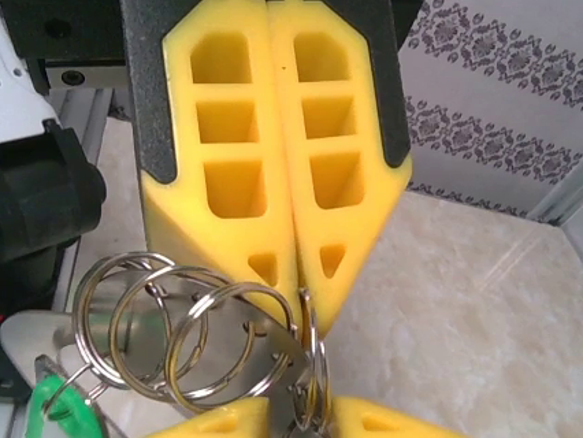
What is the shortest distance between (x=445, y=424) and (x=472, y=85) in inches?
17.76

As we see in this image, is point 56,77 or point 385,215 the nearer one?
point 385,215

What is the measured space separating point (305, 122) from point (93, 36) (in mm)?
59

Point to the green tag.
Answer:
(52,426)

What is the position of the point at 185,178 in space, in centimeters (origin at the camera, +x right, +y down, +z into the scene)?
(-1.8, -0.7, 9.1)

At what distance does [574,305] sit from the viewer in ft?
2.359

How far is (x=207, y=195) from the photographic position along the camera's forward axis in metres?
0.098

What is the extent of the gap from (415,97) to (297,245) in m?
0.681

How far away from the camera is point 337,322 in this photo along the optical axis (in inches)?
21.13

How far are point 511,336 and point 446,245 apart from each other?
0.456 ft

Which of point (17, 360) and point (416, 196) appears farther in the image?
point (416, 196)

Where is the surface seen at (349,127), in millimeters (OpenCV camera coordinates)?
(11, -18, 104)

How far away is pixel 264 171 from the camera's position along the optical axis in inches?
3.73

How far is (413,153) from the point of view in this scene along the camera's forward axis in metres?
0.805

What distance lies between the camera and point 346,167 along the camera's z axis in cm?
10.2

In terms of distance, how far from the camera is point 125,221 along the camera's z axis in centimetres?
52.2

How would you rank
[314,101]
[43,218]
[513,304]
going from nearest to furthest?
[314,101], [43,218], [513,304]

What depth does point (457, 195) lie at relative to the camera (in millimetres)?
879
